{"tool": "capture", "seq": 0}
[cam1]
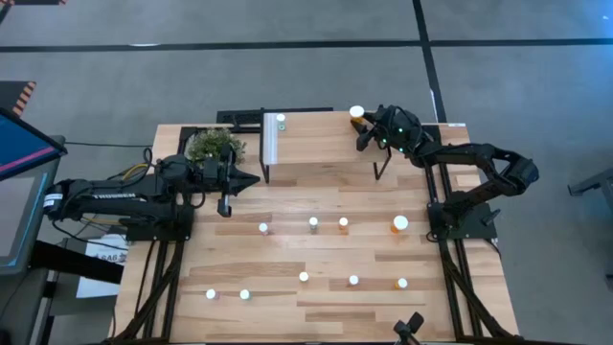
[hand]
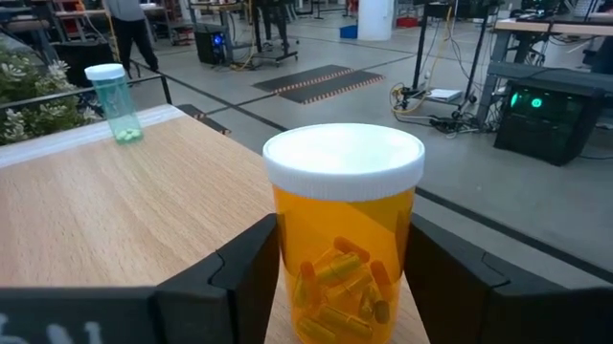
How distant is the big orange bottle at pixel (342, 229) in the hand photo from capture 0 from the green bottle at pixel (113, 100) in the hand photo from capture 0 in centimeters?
About 25 cm, straight-line.
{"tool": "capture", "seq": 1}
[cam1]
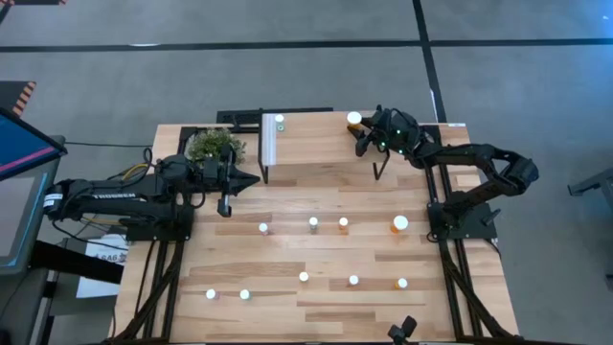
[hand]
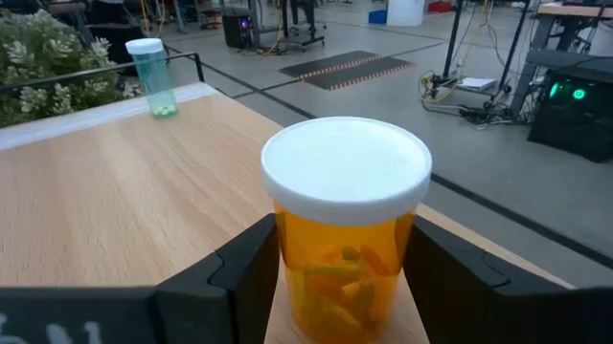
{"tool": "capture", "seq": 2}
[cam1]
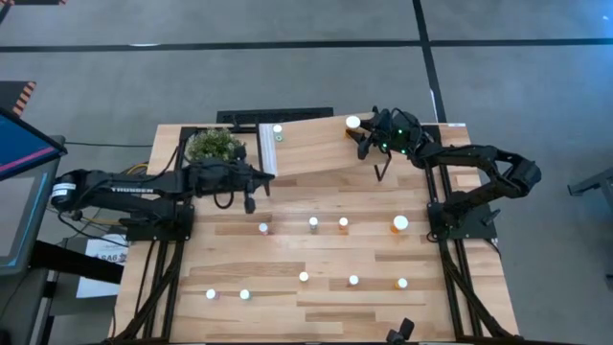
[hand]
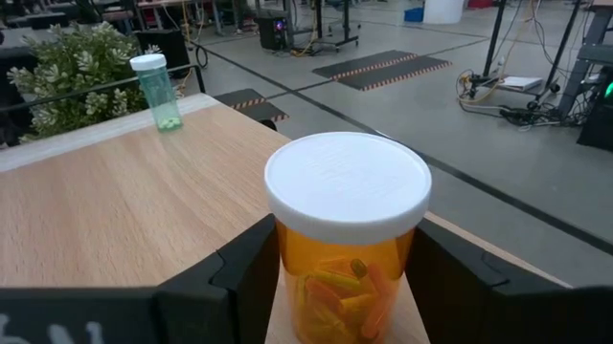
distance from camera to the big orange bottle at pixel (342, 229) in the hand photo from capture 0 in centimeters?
The camera is 8 cm from the big orange bottle at pixel (342, 229) in the hand photo from capture 0.
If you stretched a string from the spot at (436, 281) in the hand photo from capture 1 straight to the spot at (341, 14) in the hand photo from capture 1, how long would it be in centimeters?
Somewhere around 583 cm.
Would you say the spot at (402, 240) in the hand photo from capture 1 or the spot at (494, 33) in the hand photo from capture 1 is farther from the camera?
The spot at (494, 33) in the hand photo from capture 1 is further.
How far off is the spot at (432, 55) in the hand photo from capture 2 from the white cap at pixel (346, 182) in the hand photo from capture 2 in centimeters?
Close to 408 cm.
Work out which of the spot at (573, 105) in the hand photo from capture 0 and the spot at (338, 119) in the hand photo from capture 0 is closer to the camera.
Should be the spot at (573, 105) in the hand photo from capture 0.
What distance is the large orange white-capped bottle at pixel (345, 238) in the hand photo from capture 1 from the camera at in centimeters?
Close to 8 cm.
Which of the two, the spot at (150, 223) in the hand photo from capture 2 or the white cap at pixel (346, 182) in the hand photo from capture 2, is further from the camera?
Probably the spot at (150, 223) in the hand photo from capture 2.
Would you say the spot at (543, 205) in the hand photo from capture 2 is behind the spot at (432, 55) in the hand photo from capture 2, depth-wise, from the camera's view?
no
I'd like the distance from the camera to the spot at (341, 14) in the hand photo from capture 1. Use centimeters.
It's roughly 519 cm from the lens.
